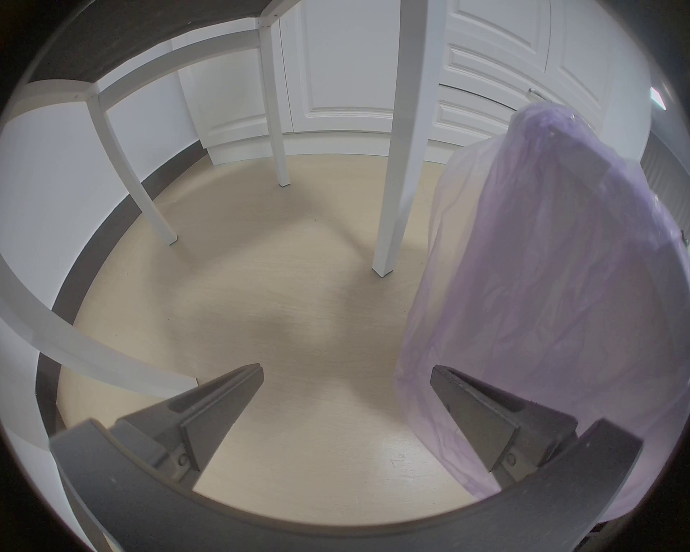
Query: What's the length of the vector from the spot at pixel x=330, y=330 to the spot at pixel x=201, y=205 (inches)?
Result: about 20.8 in
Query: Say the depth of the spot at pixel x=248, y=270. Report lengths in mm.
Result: about 297 mm
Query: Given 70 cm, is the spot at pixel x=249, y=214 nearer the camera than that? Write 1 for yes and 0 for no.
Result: 1
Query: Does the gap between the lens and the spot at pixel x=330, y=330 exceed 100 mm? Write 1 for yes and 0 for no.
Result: 1
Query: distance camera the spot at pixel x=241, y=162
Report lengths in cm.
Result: about 59.9 cm
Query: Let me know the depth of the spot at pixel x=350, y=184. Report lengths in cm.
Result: about 45.8 cm
